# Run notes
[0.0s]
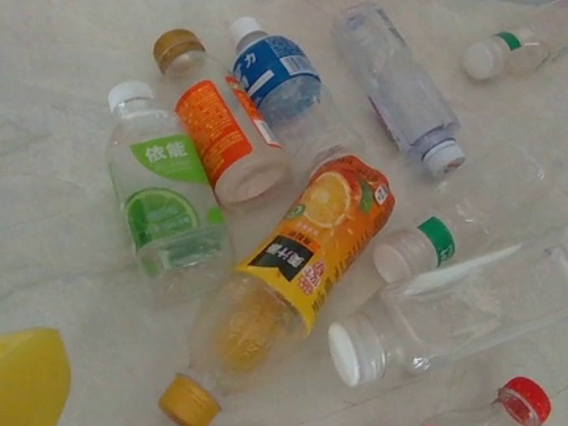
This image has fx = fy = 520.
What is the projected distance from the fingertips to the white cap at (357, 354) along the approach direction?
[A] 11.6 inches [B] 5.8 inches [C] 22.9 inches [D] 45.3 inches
[B]
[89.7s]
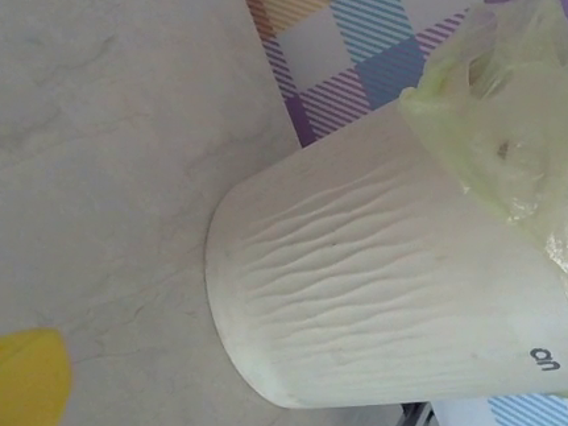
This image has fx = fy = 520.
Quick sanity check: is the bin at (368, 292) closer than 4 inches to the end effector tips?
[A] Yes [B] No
[B]
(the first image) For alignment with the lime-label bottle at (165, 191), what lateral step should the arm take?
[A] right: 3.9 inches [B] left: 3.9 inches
[B]
